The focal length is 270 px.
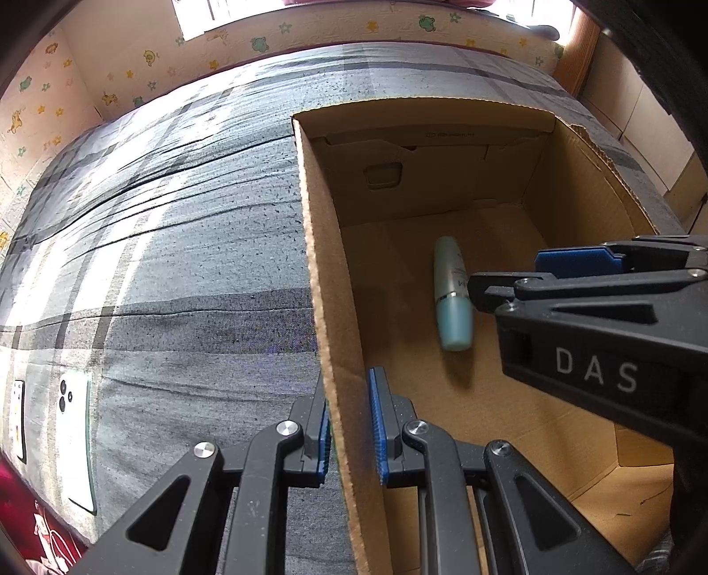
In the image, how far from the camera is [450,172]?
7.48 inches

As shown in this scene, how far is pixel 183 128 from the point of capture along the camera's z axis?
1.322 ft

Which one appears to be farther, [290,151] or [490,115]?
[290,151]

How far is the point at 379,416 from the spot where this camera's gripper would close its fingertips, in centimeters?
4.7

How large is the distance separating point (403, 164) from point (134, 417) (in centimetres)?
31.0

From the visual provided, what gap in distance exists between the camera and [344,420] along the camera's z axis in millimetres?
73

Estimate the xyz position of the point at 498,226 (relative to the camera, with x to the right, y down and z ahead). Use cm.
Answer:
(13.9, -7.4, 21.9)

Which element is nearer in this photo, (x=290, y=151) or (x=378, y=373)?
(x=378, y=373)

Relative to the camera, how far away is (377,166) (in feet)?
0.589

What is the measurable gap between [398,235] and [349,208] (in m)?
0.047

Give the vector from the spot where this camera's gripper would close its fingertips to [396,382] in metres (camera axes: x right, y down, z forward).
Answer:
(0.031, 0.016, 0.044)

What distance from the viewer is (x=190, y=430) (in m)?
0.168

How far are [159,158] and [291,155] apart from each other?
0.308 m

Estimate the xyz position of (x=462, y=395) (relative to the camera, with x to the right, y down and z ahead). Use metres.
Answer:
(0.076, 0.060, 0.165)

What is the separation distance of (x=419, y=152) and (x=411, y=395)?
0.171 m

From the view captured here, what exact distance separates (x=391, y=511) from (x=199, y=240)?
298mm

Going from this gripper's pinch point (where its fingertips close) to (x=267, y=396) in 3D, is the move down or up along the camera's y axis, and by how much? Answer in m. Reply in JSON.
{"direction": "down", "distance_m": 0.029}

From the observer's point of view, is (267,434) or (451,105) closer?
(267,434)

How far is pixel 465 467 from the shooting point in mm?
64

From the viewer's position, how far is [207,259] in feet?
0.786

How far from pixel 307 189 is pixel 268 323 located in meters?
0.124

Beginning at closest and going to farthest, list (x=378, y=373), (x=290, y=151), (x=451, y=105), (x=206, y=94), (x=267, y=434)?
(x=267, y=434), (x=378, y=373), (x=451, y=105), (x=290, y=151), (x=206, y=94)

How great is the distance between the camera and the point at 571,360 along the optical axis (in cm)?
4.3

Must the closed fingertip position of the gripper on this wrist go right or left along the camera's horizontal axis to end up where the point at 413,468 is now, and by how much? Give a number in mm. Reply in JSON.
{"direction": "right", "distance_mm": 18}

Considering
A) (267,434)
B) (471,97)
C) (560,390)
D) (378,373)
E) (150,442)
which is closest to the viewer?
(560,390)

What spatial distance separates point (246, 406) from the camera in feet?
0.576

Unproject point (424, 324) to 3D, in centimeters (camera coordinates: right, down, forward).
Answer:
(5.4, 1.4, 19.0)
